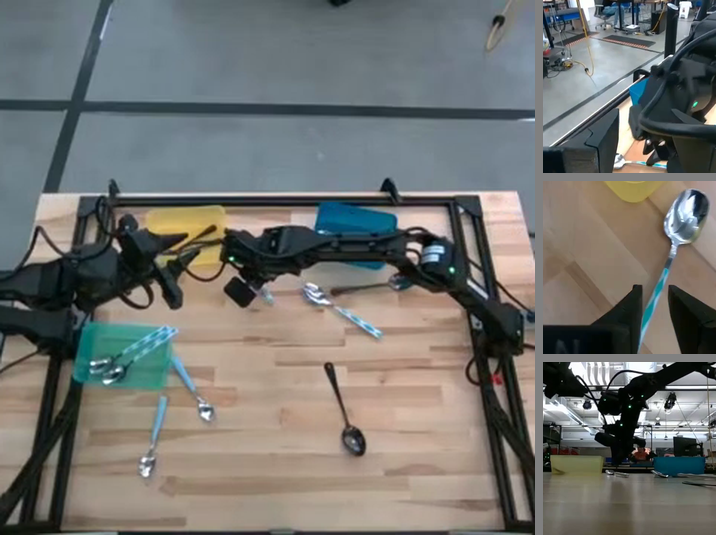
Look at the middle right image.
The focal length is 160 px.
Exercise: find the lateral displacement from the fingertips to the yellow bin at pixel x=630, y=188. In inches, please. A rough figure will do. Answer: 1 in left
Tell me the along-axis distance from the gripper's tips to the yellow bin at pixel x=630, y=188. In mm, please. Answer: roughly 70 mm
